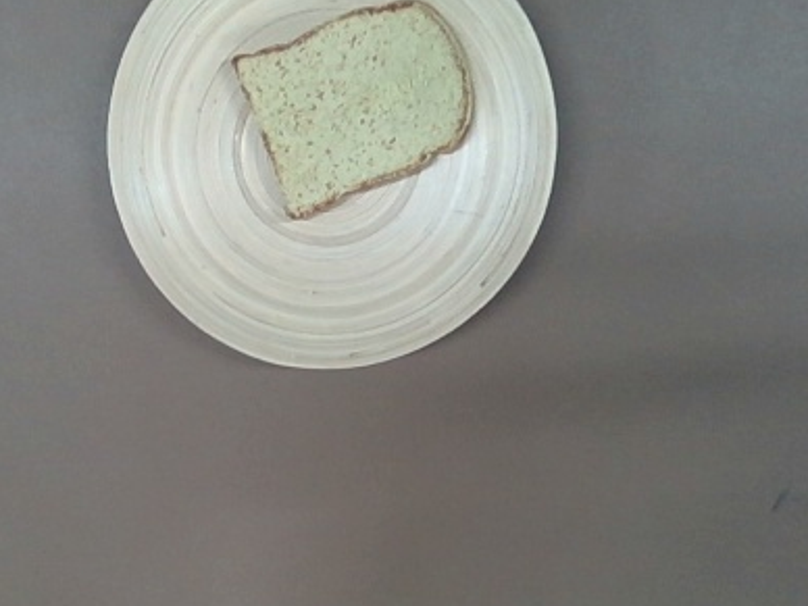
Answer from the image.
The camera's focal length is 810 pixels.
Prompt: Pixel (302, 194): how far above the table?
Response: 1.0 inches.

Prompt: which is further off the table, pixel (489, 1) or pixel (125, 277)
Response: Pixel (489, 1).

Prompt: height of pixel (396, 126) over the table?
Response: 1.3 inches.

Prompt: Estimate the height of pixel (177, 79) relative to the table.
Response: 0.9 inches.

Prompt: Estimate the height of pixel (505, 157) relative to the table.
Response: 1.4 inches.

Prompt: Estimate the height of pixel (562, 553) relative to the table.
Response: 0.0 inches.

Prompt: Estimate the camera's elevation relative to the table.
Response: 23.6 inches.

